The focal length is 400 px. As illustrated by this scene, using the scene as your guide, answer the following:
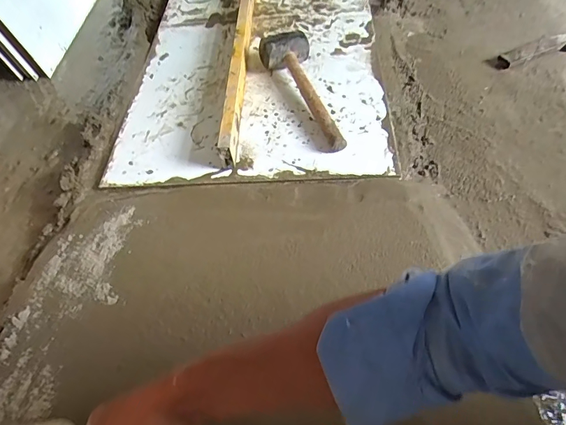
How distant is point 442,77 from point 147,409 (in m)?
0.754

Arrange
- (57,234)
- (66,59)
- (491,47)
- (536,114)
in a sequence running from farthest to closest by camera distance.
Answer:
1. (66,59)
2. (491,47)
3. (536,114)
4. (57,234)

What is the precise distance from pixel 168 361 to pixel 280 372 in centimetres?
22.2

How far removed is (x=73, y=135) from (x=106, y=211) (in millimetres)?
247

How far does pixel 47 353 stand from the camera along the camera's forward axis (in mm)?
514

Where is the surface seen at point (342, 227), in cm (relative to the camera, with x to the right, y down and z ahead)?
(8.7, 2.2, 58.5)

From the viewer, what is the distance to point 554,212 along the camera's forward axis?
59.0 cm

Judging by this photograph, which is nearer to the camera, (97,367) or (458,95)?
(97,367)

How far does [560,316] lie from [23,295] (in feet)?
2.057

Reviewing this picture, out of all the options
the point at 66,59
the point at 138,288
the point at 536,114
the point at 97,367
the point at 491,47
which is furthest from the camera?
the point at 66,59

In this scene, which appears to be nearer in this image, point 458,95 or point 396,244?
point 396,244

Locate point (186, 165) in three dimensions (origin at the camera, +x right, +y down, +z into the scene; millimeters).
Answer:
(-164, -80, 683)

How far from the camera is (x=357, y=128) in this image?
692 mm

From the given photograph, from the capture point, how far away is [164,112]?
2.503 feet

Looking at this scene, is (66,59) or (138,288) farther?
(66,59)

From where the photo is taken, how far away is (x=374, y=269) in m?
0.540

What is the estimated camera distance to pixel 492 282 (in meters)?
0.271

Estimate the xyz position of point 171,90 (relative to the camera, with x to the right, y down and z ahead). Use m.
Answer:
(-0.221, -0.242, 0.796)

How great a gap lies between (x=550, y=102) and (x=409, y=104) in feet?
0.811

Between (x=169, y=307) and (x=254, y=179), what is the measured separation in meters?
0.237

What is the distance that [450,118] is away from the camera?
0.719m

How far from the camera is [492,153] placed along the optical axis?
0.666 m

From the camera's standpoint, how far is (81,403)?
47.6cm
